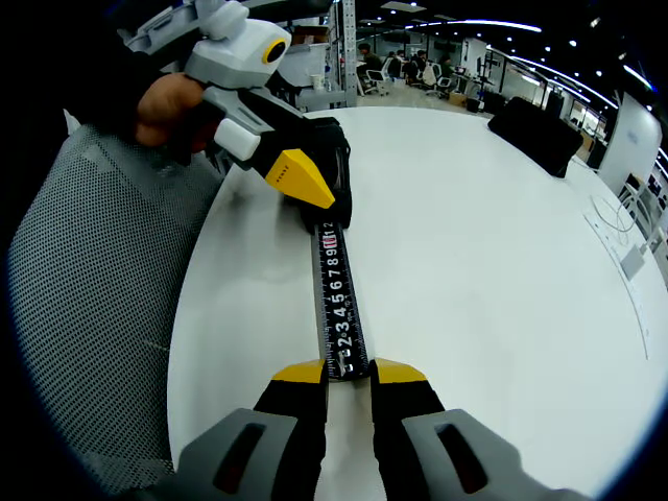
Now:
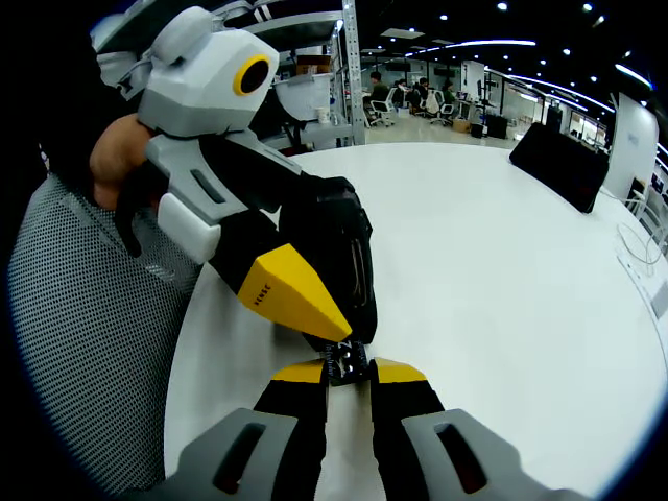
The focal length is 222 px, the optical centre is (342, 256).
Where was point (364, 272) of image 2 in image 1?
[344, 168]
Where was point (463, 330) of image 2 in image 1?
[421, 227]
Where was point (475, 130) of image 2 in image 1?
[471, 105]
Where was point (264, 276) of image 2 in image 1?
[286, 160]
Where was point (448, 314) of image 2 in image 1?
[409, 216]
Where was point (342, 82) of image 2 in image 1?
[338, 52]
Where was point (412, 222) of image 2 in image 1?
[388, 161]
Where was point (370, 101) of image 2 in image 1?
[365, 70]
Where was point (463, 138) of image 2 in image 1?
[458, 111]
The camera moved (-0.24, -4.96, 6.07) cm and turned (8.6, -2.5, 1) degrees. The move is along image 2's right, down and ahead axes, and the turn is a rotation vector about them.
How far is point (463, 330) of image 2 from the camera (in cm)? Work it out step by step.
Match in image 1: (421, 227)
Lens distortion: too large to triangulate
Estimated depth ≈ 12.9 cm
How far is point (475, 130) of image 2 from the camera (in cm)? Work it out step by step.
Match in image 1: (471, 105)
Lens distortion: too large to triangulate
Estimated depth ≈ 312.9 cm
